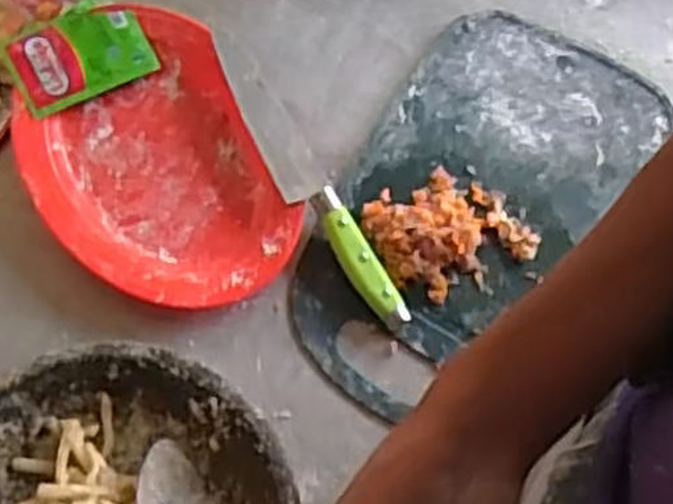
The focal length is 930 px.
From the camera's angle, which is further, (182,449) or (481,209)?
(481,209)

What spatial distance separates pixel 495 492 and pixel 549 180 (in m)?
0.272

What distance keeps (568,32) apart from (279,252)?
0.279 metres

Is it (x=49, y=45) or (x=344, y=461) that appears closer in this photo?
(x=344, y=461)

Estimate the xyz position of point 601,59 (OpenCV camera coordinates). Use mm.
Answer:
(193, -141, 673)

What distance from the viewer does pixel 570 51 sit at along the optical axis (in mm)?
673

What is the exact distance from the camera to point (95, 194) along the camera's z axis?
604 millimetres

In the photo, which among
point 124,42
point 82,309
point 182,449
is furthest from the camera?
point 124,42

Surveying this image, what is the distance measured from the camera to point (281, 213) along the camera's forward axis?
0.601 meters

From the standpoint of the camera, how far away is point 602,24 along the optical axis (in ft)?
2.250

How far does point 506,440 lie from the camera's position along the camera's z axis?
1.378ft

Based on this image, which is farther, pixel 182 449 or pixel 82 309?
pixel 82 309

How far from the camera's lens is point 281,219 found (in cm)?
60.1

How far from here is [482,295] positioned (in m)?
0.601

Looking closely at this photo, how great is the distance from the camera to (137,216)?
60.0 cm

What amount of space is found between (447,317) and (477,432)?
179 mm

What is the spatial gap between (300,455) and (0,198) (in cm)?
25.3

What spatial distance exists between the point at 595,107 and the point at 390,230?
0.185 meters

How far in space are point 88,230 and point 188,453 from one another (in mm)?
157

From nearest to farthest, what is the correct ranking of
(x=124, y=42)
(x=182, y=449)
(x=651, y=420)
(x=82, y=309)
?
(x=651, y=420) → (x=182, y=449) → (x=82, y=309) → (x=124, y=42)

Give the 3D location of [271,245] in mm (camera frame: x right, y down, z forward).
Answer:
(-41, -5, 587)

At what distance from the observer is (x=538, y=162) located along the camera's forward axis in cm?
63.8

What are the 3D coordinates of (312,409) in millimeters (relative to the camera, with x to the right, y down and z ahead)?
(-15, 95, 570)
